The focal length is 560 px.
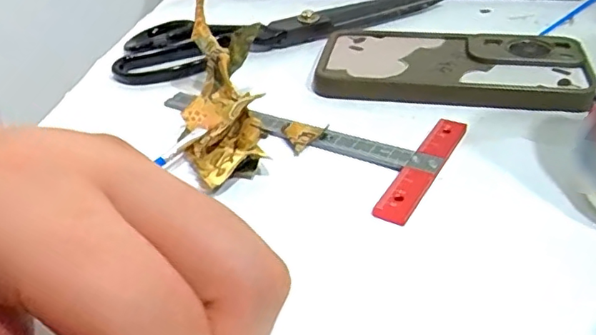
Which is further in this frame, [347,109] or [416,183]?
[347,109]

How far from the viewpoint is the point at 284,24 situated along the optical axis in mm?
402

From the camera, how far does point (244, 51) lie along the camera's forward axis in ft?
1.023

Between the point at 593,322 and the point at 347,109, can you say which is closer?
the point at 593,322

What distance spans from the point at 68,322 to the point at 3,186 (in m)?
0.029

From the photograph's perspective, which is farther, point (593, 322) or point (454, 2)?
point (454, 2)

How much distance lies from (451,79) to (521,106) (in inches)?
1.66

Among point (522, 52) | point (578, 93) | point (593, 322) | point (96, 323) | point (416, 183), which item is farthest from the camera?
point (522, 52)

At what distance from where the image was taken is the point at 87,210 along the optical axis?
0.369ft

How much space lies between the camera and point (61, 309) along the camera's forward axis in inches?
4.00

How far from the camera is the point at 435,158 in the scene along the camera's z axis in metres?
0.274

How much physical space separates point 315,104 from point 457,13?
0.586 ft

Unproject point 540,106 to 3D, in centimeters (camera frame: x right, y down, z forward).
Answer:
(13.7, -3.4, 31.7)

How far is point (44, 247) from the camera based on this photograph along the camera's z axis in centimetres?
10.2

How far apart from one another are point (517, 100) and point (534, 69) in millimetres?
30

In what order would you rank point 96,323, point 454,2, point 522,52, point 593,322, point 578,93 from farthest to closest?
1. point 454,2
2. point 522,52
3. point 578,93
4. point 593,322
5. point 96,323

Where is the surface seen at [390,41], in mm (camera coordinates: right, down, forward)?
(62, -84, 379)

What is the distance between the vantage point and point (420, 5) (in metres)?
0.433

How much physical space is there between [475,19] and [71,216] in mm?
411

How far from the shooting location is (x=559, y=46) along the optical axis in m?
0.350

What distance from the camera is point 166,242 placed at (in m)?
0.116

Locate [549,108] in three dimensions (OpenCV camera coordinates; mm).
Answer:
(141, -33, 314)

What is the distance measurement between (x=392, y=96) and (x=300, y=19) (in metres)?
0.114
